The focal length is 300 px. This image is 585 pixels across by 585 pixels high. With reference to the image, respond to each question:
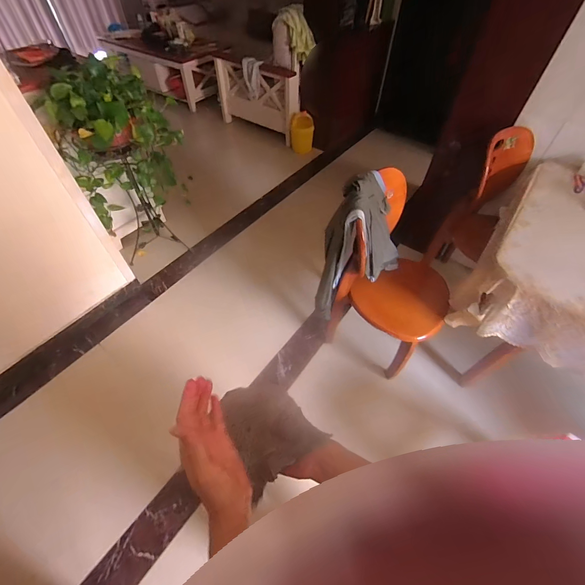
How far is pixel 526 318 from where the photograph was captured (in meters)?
0.99

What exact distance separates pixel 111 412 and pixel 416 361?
1.54 metres

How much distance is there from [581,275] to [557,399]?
46.2 cm

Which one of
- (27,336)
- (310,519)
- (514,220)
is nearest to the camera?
(514,220)

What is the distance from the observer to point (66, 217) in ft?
4.80

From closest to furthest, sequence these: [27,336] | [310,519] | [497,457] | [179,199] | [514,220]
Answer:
1. [497,457]
2. [514,220]
3. [310,519]
4. [27,336]
5. [179,199]

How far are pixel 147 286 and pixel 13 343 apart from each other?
66.4cm

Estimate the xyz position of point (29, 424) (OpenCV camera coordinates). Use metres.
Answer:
(-1.104, 0.552, 1.259)

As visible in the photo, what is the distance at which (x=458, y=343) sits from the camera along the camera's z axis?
56.99 inches

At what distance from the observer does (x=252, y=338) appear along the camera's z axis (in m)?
1.99

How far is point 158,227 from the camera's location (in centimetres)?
191.2

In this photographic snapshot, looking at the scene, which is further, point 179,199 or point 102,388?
point 179,199

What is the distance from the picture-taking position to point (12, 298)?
136.9 cm

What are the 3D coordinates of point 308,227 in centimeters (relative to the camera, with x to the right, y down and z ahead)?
(9.5, -39.4, 181.4)

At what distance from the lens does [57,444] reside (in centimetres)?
131.4

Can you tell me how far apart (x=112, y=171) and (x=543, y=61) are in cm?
182.6

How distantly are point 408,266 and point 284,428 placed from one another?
1.18m

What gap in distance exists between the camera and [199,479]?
1.007ft

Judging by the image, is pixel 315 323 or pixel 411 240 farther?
pixel 411 240

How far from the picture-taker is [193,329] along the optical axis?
74.06 inches

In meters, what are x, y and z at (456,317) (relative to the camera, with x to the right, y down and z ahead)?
(0.637, 0.098, 1.168)

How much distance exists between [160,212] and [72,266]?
57.8 centimetres
